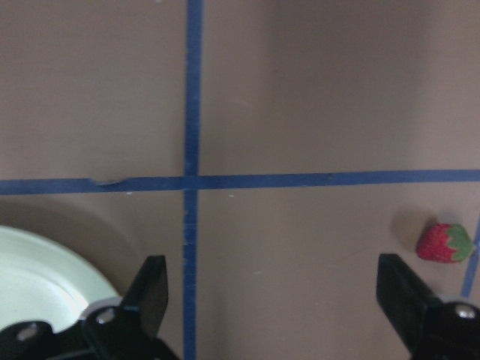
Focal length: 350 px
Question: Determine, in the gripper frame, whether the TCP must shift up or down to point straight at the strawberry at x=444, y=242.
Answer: The gripper should go down.

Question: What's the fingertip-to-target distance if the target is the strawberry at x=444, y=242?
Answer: It's 167 millimeters.

